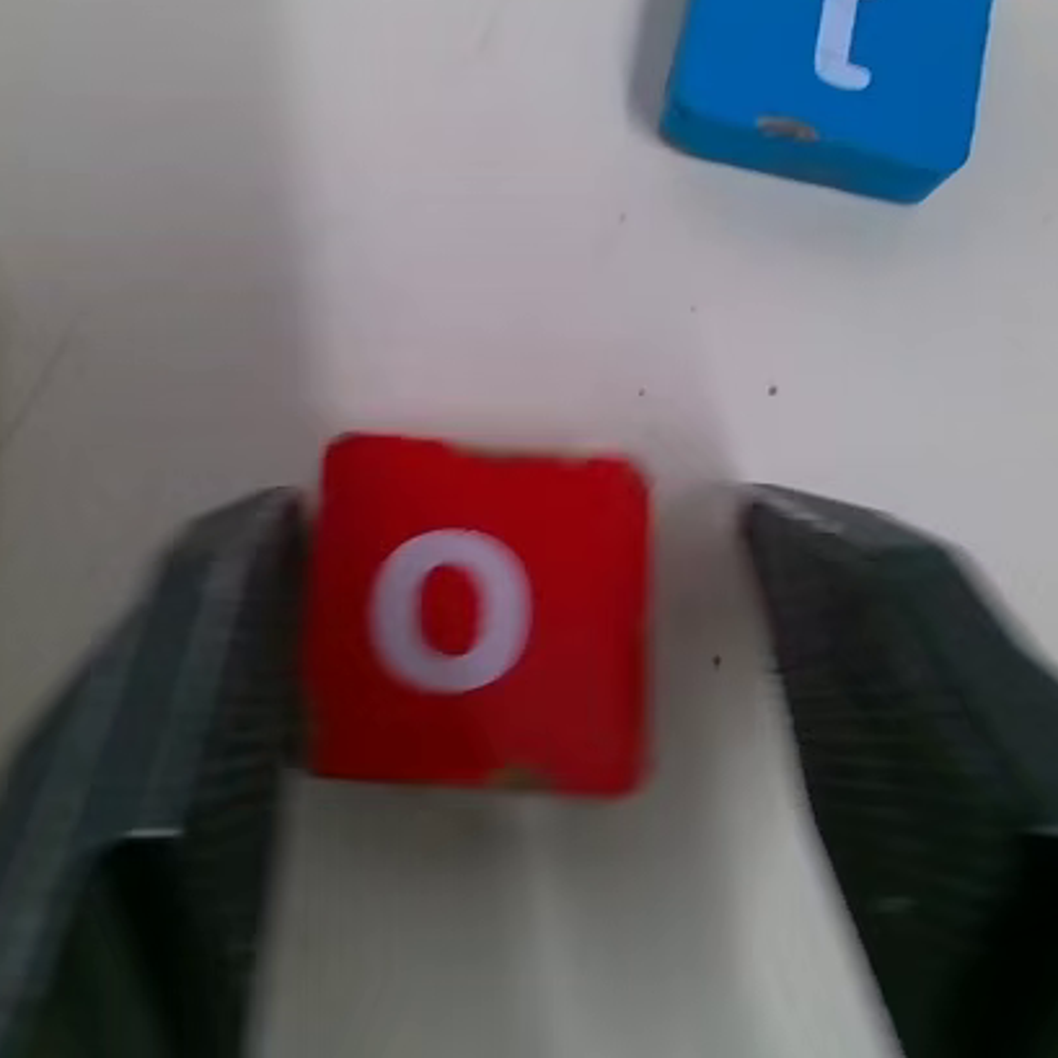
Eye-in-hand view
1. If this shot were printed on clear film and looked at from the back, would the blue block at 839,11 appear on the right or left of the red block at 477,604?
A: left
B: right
A
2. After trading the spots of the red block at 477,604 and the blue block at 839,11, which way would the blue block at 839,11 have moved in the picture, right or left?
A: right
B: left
B
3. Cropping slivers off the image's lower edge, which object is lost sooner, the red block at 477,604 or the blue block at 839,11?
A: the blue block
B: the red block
B
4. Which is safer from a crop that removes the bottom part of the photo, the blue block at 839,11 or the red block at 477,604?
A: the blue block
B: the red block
A
